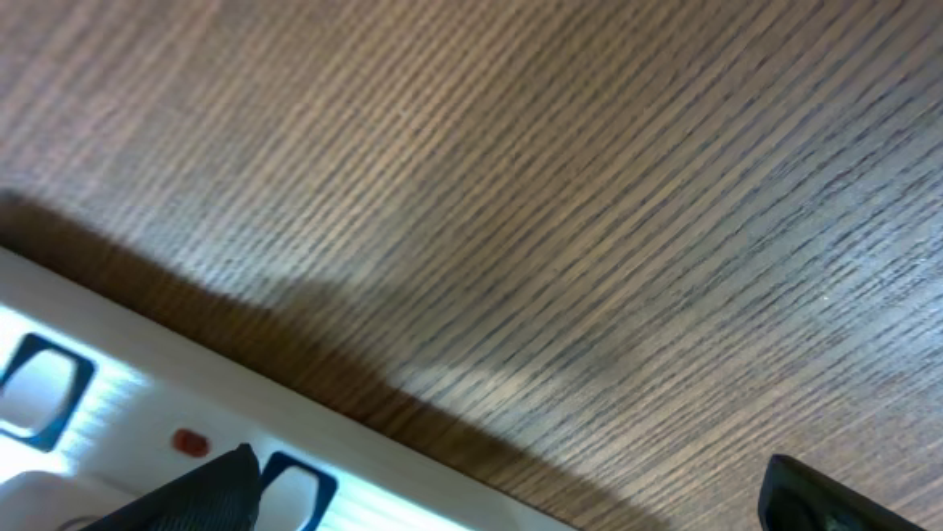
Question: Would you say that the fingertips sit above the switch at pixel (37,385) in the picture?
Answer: no

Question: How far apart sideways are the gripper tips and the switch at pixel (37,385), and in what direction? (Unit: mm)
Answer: left by 96 mm

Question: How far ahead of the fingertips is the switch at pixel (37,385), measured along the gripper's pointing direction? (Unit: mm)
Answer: 15 mm

